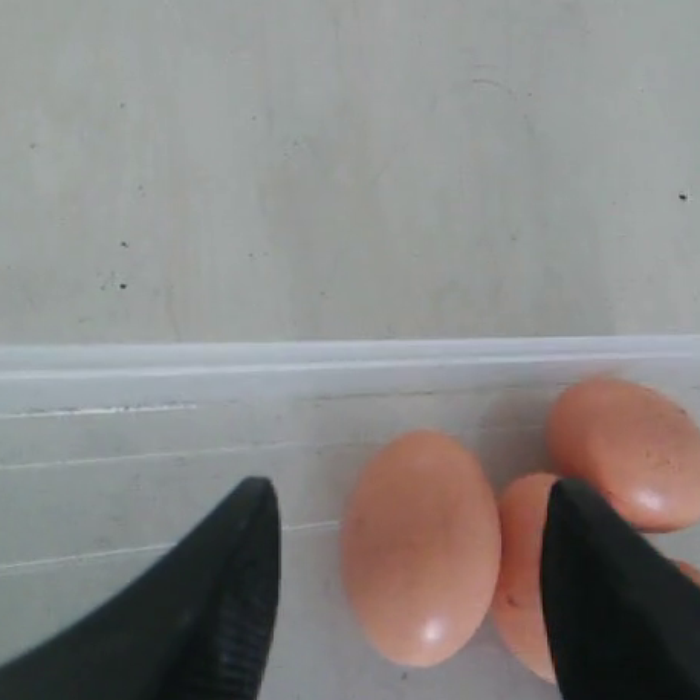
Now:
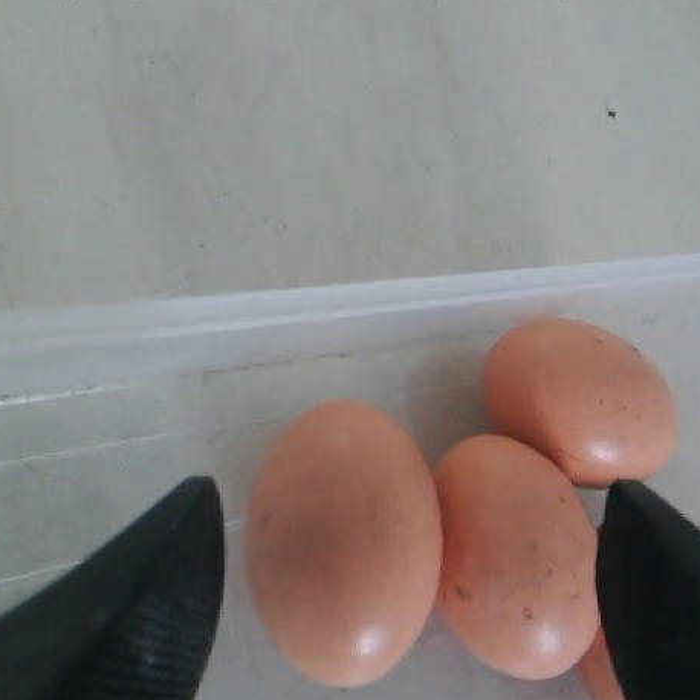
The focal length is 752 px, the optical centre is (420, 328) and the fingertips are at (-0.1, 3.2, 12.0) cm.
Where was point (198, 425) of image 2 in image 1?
[311, 440]
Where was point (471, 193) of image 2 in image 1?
[550, 261]
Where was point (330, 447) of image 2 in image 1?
[414, 467]
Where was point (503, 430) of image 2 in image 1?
[560, 470]
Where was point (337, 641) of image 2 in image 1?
[407, 626]
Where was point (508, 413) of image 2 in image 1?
[565, 456]
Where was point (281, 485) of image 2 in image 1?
[376, 494]
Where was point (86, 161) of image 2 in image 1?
[239, 220]
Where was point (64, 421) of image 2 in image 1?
[208, 426]
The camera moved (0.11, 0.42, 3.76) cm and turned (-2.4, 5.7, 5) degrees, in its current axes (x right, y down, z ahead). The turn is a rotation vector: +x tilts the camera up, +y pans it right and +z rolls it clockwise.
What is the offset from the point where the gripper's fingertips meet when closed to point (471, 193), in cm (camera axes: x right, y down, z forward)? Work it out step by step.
Same point in image 1: (550, 261)
Lens distortion: small
Without the rotation = (550, 261) rotated by (2.4, -5.7, -5) degrees = (467, 222)
Parallax in y = 222 - 193 = 29 px
Pixels from centre = 222 - 328 = -106 px
Depth = (focal length * move down - pixels from centre * move ahead) / parallax = (752 * 0.42 - (-106) * 3.76) / 29 = (315.84 - (-398.56)) / 29 = 714.4 / 29 = 24.6 cm
Right of the camera = (x - centre x) * depth / focal length = (471 - 420) * 24.6 / 752 = 1.7 cm
Down from the camera = (y - centre y) * depth / focal length = (193 - 328) * 24.6 / 752 = -4.4 cm
Offset = (right, down, depth) - fingertips = (1.7, -4.4, 24.6) - (-0.1, 3.2, 12.0) = (1.8, -7.6, 12.6) cm
Is that point where the fingertips would close? no
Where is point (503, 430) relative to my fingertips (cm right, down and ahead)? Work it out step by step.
Same point in image 1: (560, 470)
Lens distortion: small
Without the rotation = (560, 470) rotated by (2.4, -5.7, -5) degrees = (493, 427)
Parallax in x = 493 - 503 = -10 px
Pixels from centre = 493 - 420 = 73 px
Depth = (focal length * move right - pixels from centre * move ahead) / parallax = (752 * 0.11 - 73 * 3.76) / (-10) = (82.72 - 274.48) / (-10) = -191.76 / (-10) = 19.2 cm
Right of the camera = (x - centre x) * depth / focal length = (503 - 420) * 19.2 / 752 = 2.1 cm
Down from the camera = (y - centre y) * depth / focal length = (430 - 328) * 19.2 / 752 = 2.6 cm
Offset = (right, down, depth) - fingertips = (2.1, 2.6, 19.2) - (-0.1, 3.2, 12.0) = (2.2, -0.6, 7.2) cm
Is that point where the fingertips would close? no
